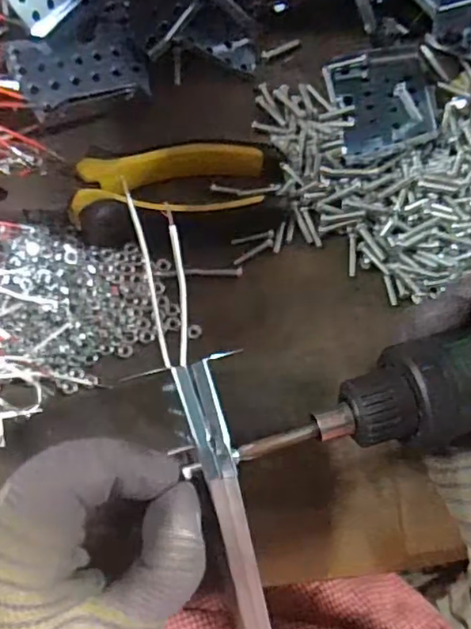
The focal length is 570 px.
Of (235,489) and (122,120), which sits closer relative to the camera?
(235,489)

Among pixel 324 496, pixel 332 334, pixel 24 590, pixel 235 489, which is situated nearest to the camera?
pixel 24 590

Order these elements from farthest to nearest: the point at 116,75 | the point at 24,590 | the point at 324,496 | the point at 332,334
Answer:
the point at 116,75, the point at 332,334, the point at 324,496, the point at 24,590

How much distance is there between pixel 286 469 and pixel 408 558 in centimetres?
7.2

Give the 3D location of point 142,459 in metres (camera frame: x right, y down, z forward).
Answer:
(-0.032, 0.050, 0.189)

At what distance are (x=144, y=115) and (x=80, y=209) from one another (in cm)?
7.0

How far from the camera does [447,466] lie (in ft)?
0.78

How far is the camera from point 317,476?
266 mm

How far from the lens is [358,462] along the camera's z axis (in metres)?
0.27

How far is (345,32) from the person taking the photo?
342mm

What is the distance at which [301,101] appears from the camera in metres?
0.33

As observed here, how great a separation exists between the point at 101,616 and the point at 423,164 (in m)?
0.26

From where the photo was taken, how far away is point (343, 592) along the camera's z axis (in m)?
0.38

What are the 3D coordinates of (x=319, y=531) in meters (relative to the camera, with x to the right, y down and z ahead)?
(0.040, 0.103, 0.259)

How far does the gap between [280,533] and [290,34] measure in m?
0.27

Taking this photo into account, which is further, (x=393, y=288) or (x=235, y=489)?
(x=393, y=288)

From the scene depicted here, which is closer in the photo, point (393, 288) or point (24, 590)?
point (24, 590)

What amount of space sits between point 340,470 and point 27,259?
7.13 inches

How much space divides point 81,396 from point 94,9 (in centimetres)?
19.6

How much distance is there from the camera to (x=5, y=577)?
0.535 ft

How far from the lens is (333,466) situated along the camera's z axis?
0.27m

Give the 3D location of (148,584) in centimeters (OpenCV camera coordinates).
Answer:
(-3.0, 9.3, 18.2)

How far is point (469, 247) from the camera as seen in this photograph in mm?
293
